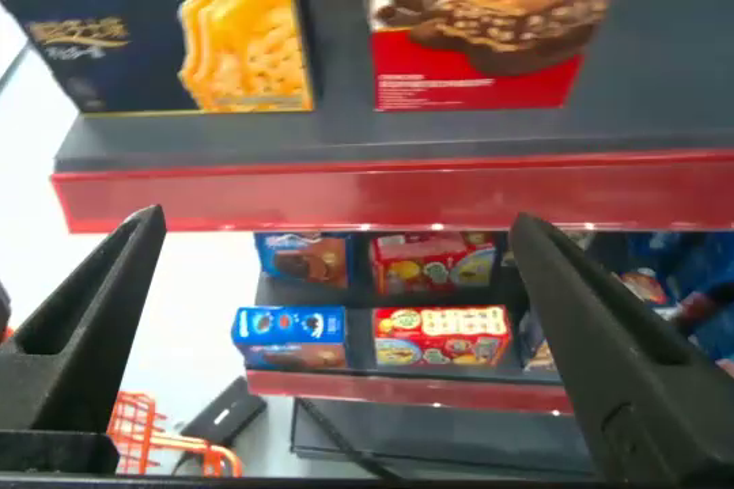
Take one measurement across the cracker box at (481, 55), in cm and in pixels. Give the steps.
Real size ≈ 9.4 cm
Opposite edges: (373, 55), (581, 55)
Size in the image = 581 - 373 = 208 px
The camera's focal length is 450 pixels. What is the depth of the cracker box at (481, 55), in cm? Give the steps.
Distance = focal length · real size / size in the image = 450 · 9.4 / 208 = 20.3 cm
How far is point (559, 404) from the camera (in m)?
0.54
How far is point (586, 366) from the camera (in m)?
0.09
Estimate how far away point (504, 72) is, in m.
0.21
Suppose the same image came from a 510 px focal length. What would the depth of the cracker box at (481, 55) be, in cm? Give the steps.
Distance = focal length · real size / size in the image = 510 · 9.4 / 208 = 23.0 cm
